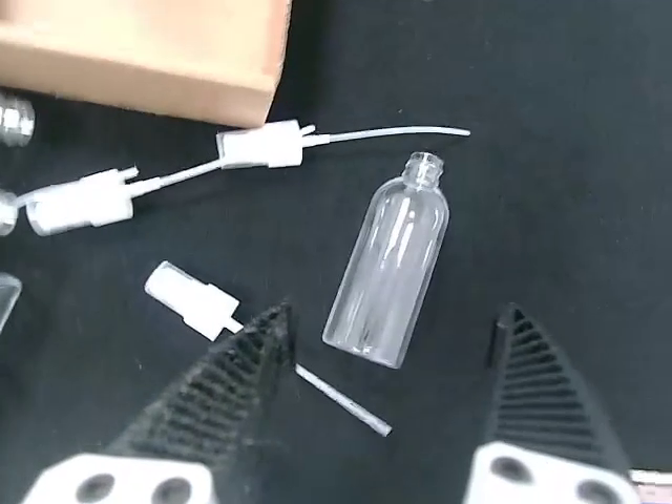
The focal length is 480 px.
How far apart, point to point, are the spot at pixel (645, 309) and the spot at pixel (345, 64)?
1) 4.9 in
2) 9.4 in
2
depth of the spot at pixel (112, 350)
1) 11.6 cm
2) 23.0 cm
2
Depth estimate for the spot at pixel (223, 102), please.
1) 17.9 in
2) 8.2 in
2
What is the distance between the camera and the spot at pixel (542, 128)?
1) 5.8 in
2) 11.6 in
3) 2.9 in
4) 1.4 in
2
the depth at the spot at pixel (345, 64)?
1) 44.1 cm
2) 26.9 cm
2
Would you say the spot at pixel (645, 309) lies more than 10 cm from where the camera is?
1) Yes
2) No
1
